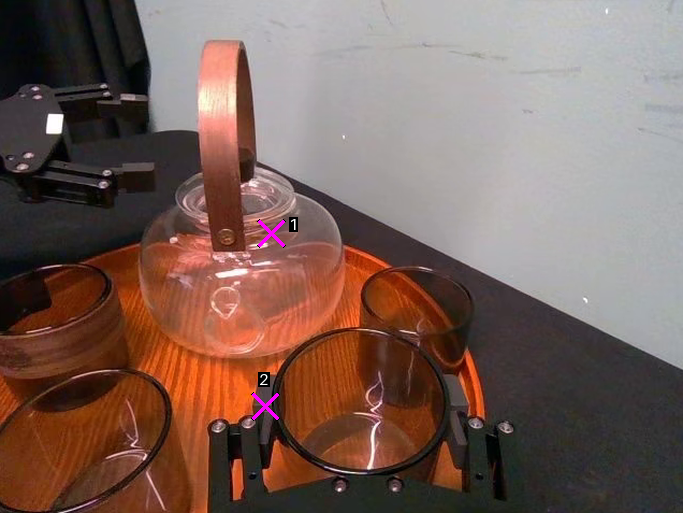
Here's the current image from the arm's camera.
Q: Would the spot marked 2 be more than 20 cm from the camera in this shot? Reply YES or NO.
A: NO
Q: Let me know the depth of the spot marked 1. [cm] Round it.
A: about 26 cm
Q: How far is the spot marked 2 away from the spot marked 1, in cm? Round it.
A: about 12 cm
